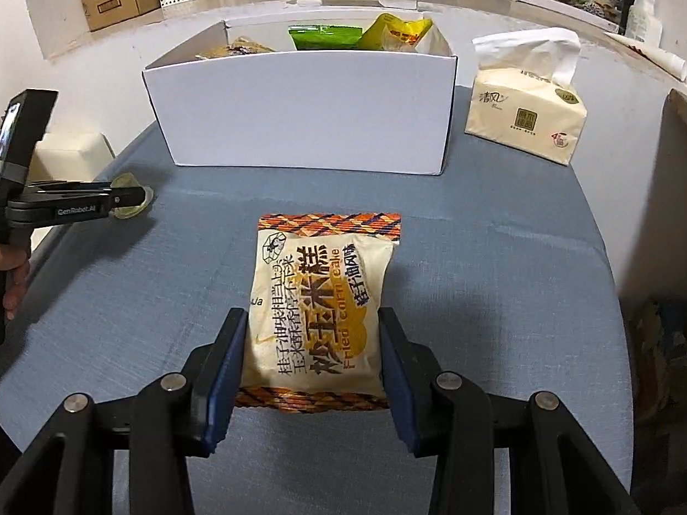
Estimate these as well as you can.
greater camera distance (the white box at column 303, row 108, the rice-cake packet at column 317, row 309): white box
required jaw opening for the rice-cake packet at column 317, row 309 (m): 0.04
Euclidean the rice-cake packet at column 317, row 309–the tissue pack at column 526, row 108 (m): 0.33
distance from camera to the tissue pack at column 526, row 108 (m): 0.29
